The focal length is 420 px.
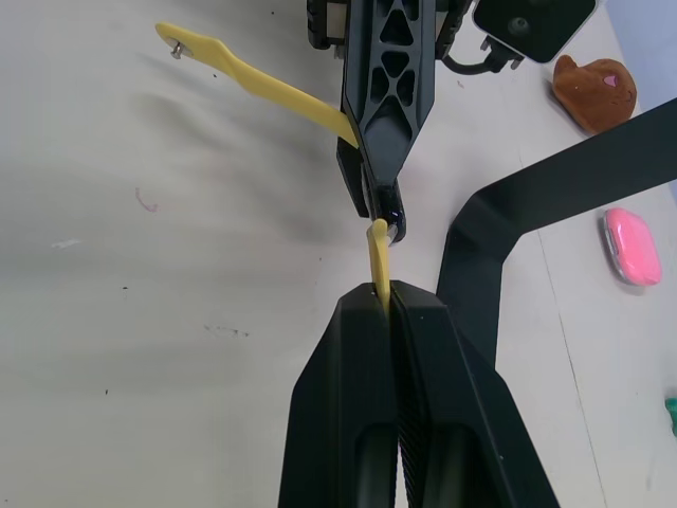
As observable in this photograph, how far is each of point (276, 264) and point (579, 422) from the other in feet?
0.794

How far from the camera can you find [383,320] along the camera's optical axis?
74 millimetres

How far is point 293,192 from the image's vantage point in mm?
201

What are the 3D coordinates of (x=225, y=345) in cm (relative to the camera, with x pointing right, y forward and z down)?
(-4.3, 15.9, 3.6)

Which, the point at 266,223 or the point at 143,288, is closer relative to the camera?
the point at 143,288

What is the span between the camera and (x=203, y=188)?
0.572 ft

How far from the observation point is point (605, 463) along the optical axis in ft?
0.932

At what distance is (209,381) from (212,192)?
0.077m

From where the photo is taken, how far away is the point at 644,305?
406 mm

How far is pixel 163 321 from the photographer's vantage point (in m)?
0.149

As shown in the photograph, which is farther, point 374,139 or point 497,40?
point 497,40

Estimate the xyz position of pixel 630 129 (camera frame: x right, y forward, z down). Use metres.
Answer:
(0.138, 0.194, -0.057)

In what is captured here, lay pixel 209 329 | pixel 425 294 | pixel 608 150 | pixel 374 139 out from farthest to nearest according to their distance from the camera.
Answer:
1. pixel 608 150
2. pixel 209 329
3. pixel 374 139
4. pixel 425 294

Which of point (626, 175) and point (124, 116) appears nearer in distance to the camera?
point (124, 116)

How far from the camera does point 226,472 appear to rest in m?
0.146

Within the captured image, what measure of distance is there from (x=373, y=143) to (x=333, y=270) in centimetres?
8.7

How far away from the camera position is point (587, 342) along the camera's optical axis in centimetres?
32.1

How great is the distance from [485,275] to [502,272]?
29mm

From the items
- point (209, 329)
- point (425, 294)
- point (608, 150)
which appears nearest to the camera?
point (425, 294)

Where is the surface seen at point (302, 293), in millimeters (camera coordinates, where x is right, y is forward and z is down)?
(-16, 186, 19)

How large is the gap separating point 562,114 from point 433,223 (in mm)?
289

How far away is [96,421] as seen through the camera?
0.129 metres

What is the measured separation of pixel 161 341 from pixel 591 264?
1.194ft
